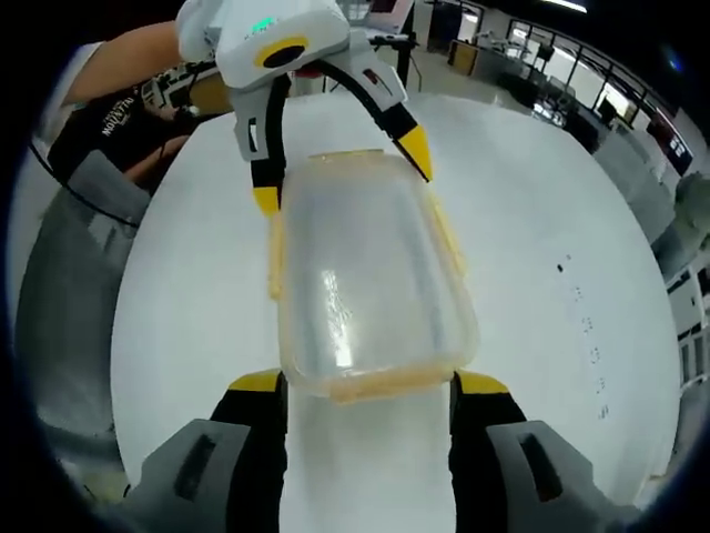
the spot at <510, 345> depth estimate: 0.181 m
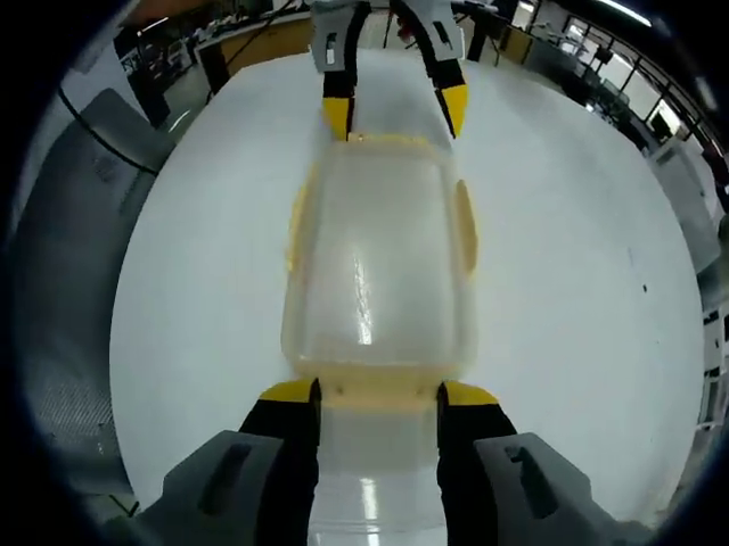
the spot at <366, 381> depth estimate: 0.123 m
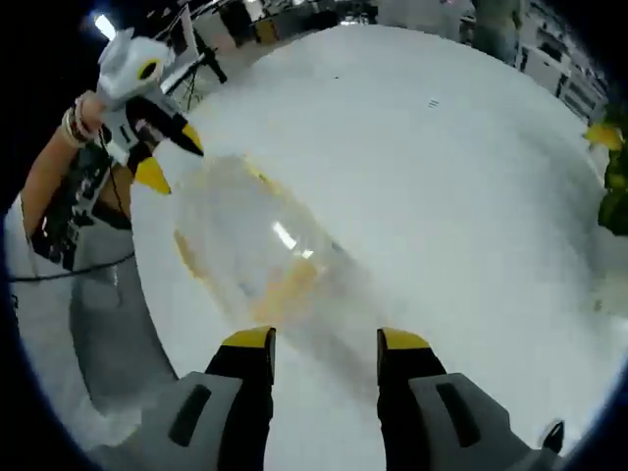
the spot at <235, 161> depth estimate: 0.317 m
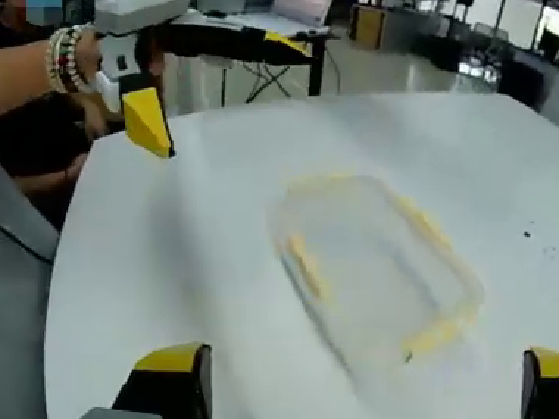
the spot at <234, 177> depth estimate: 0.426 m
